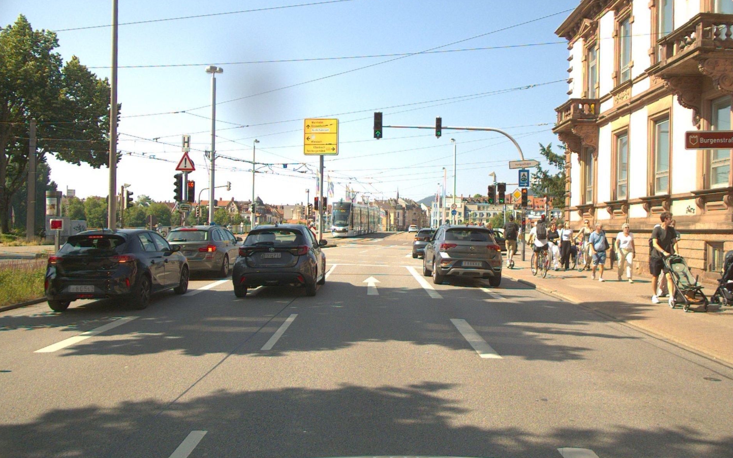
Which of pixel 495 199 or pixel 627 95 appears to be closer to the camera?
pixel 627 95

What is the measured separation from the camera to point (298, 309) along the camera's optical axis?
11.1 meters

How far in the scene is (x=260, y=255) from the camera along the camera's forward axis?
41.3ft

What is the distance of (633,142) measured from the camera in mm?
21371

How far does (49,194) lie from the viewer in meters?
62.5

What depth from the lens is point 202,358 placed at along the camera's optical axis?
734cm

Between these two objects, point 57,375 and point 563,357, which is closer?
point 57,375

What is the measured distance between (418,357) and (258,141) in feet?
222

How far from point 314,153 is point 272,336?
33586 millimetres

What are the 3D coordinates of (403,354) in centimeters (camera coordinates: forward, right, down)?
(738, 44, 141)

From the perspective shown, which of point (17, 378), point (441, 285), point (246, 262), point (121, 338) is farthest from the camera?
point (441, 285)

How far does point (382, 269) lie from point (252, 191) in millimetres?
52992

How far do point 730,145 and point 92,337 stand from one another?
43.9 ft

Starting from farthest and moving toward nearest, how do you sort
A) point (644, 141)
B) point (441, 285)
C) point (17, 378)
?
point (644, 141) → point (441, 285) → point (17, 378)

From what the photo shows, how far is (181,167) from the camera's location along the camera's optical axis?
25219 millimetres

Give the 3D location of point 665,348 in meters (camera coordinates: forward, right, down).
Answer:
(8.31, 3.99, 1.52)

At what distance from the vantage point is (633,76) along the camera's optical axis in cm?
2154

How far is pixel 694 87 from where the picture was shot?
16793 mm

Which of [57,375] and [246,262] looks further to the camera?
[246,262]

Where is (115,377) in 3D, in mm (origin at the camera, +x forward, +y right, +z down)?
(6358, -2532, 1431)

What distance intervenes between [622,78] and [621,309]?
13674 millimetres

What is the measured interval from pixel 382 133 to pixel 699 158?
14.4m

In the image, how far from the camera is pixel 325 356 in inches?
288
